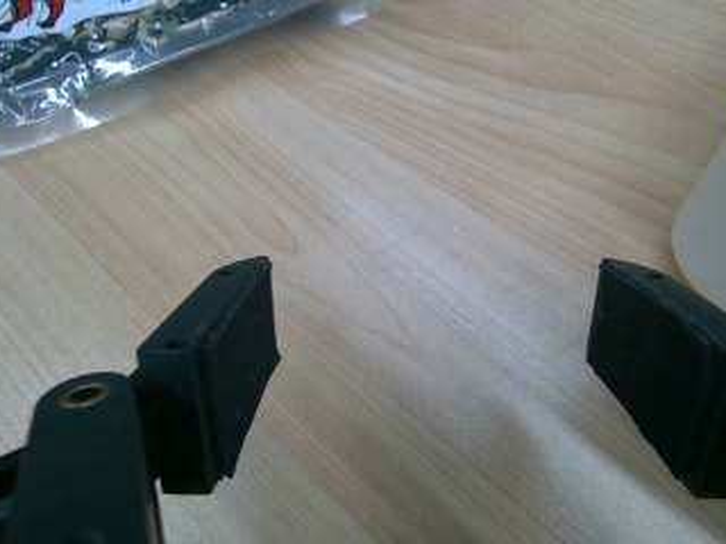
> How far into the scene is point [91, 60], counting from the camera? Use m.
0.183
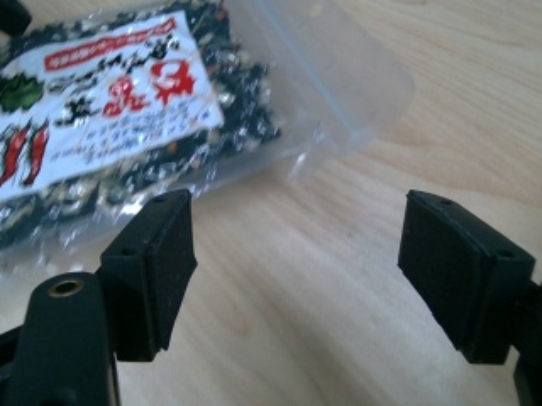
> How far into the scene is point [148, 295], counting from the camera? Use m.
0.070
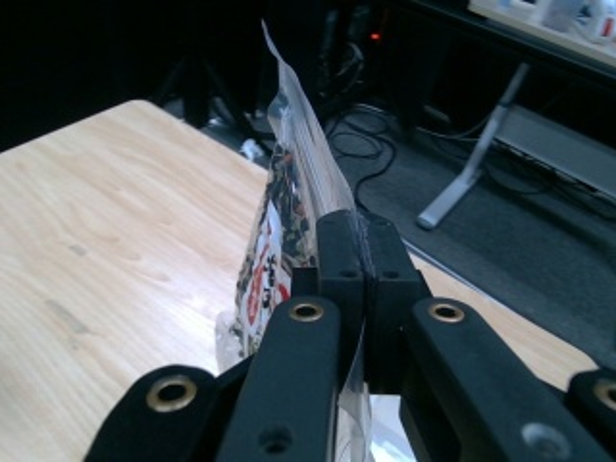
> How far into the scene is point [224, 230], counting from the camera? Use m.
0.543
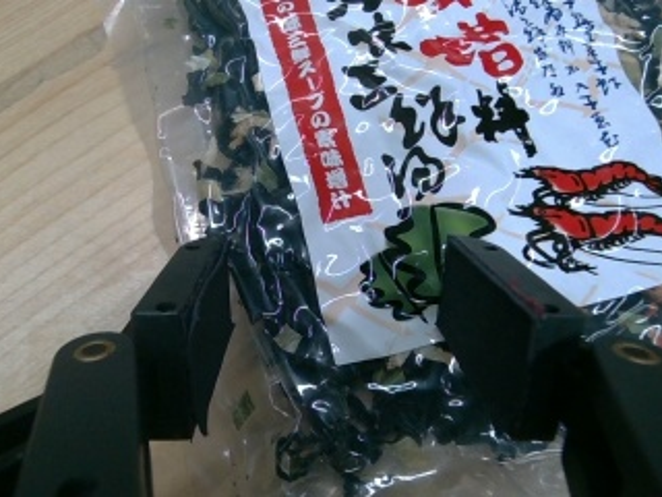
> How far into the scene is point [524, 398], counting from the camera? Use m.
0.073
